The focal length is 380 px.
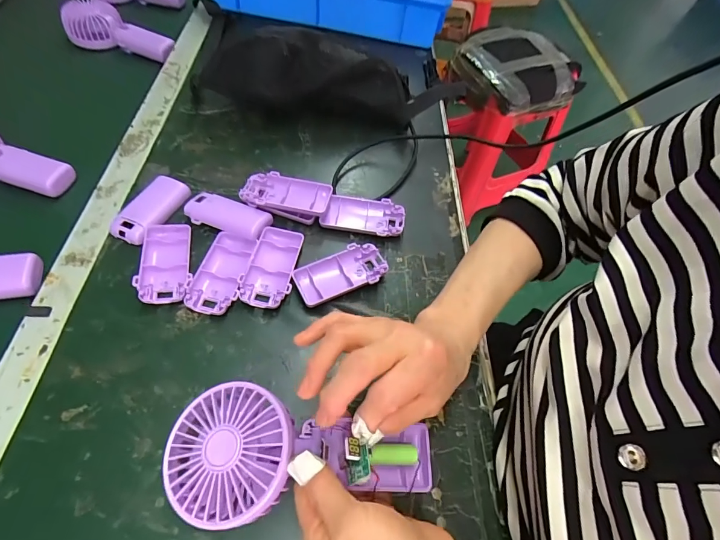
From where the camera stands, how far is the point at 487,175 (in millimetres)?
1313

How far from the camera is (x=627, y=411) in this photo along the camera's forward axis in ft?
0.665

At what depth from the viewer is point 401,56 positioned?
27.21 inches

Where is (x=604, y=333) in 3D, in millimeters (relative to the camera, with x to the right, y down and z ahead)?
(148, 39, 234)

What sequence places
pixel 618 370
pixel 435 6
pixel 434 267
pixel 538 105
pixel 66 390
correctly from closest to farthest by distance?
pixel 618 370 < pixel 66 390 < pixel 434 267 < pixel 435 6 < pixel 538 105

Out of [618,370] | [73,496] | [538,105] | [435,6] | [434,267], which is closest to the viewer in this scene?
[618,370]

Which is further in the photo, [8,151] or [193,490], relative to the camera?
[8,151]

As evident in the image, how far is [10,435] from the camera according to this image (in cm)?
28.8

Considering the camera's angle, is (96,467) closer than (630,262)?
No

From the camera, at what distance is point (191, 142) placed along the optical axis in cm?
50.5

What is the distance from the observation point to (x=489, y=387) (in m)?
0.348

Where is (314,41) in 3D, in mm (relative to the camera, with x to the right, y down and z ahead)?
(-64, -322, 531)

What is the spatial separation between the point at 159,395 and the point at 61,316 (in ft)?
0.433

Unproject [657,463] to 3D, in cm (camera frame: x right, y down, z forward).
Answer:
(14.2, 9.3, 18.4)

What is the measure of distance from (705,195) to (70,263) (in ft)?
1.693

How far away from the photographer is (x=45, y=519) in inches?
10.20

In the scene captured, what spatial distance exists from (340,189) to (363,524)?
1.182 ft

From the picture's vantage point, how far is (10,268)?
0.364 metres

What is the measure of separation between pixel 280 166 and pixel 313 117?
0.087m

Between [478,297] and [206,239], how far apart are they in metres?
0.294

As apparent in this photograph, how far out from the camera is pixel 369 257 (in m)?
0.405

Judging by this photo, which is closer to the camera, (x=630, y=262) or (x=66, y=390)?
(x=630, y=262)
